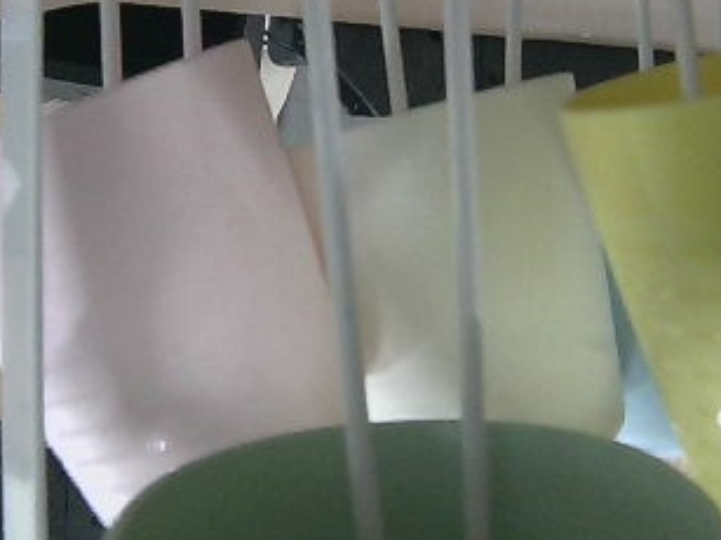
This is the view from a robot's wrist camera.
Question: How long would a straight line from pixel (106, 214) to pixel (297, 494) be? Report lengths in meters. Number only.
Answer: 0.055

Question: Say the depth of pixel (656, 372). Report lengths in meters. Number only.
Answer: 0.183

Question: Checking: how far is pixel (527, 494) from pixel (656, 372)? Report lengths in meters. Number only.
Answer: 0.030

Question: What is the depth value of pixel (12, 167)? Report lengths in meters. Number only.
Answer: 0.158

Question: Estimate depth: pixel (665, 177). Report lengths in meters. Number only.
Answer: 0.157

Question: Has pixel (106, 214) got more than 0.08 m of space between it and the camera?
Answer: yes

Question: For this image, is pixel (297, 494) less than 0.41 m away from the camera?
Answer: yes

